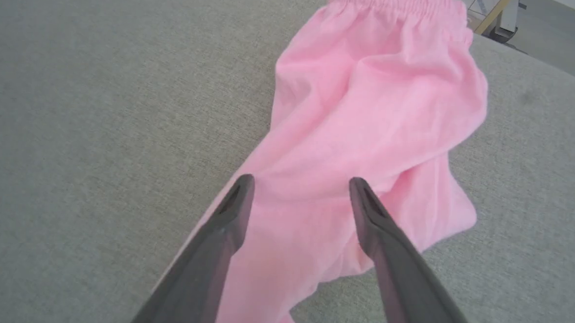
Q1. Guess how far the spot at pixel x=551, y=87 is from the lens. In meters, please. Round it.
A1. Its depth is about 0.19 m.

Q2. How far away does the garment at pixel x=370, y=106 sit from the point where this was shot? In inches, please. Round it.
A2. 5 in from the camera.

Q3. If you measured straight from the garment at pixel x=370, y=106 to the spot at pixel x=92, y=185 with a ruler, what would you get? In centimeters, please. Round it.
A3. Looks like 18 cm.

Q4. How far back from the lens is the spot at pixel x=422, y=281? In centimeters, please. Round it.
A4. Looks like 6 cm.

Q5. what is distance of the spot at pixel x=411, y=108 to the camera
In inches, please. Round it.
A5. The camera is 5 in from the spot at pixel x=411, y=108.

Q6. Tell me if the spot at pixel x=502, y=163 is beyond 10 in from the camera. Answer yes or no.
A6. no

